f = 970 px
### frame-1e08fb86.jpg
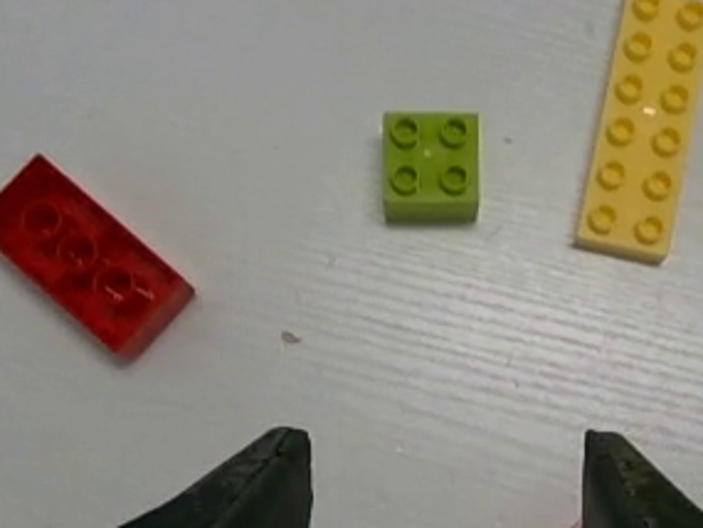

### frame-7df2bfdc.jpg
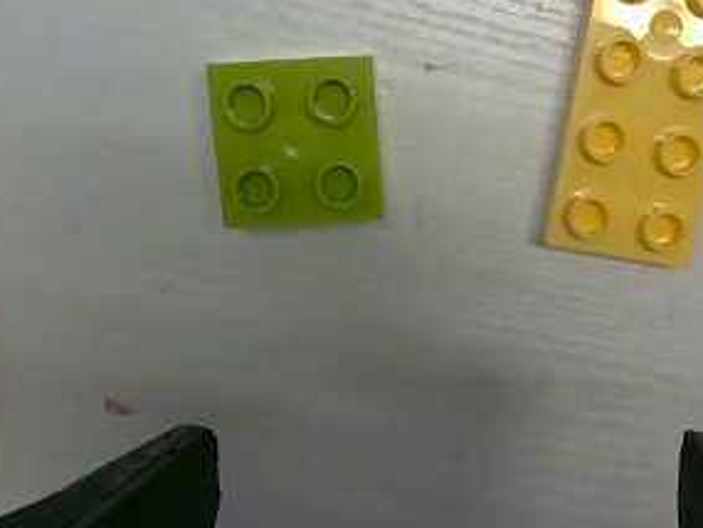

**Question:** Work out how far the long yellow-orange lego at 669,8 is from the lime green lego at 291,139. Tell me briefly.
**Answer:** Straight line: 8.0 cm.

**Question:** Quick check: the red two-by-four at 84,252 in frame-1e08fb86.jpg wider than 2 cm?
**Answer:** yes

